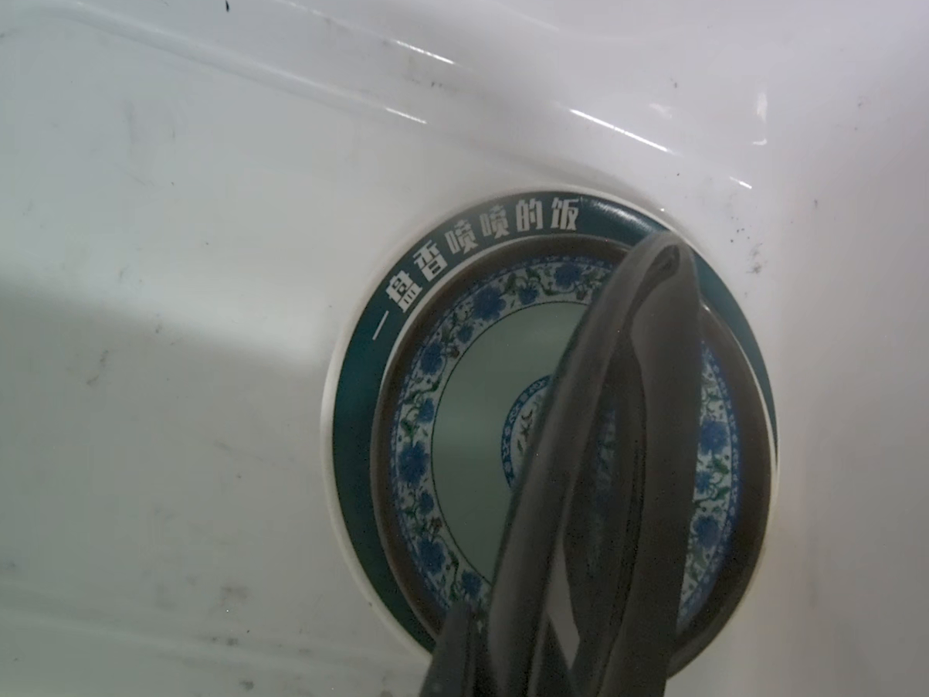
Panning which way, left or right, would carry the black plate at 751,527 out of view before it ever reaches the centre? left
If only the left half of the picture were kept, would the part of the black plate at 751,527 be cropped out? yes
